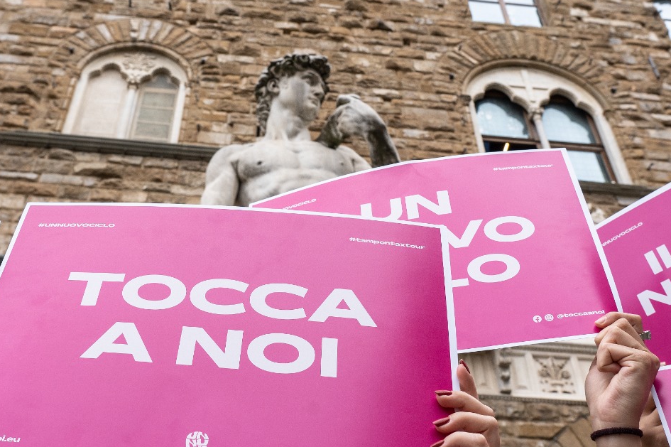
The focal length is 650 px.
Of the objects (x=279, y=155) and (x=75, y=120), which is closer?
(x=279, y=155)

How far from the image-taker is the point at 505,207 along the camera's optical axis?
2220 mm

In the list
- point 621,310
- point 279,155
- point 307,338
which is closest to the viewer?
point 307,338

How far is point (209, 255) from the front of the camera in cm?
160

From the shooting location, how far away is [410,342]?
58.9 inches

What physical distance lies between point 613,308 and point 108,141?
4942 millimetres

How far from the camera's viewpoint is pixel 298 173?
3042mm

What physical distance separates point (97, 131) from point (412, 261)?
5.46 metres

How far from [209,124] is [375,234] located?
492 centimetres

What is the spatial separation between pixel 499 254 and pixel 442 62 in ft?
18.4

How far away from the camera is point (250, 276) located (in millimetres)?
1577

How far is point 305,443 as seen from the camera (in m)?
1.28

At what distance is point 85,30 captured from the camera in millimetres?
7069

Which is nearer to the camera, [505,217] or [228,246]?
[228,246]

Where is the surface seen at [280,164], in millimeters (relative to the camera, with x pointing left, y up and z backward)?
(266, 284, -3123)

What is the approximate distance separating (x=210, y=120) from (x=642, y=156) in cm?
439

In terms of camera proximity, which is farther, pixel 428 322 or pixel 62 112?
pixel 62 112

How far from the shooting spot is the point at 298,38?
7.29 m

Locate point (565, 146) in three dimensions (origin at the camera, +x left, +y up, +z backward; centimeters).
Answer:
(-240, 81, -691)

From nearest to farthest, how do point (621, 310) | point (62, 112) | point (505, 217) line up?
1. point (621, 310)
2. point (505, 217)
3. point (62, 112)

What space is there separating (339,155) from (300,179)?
383 millimetres

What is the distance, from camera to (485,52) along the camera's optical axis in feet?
24.7

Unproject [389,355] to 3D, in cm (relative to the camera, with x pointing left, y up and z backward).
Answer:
(-12, -30, -146)
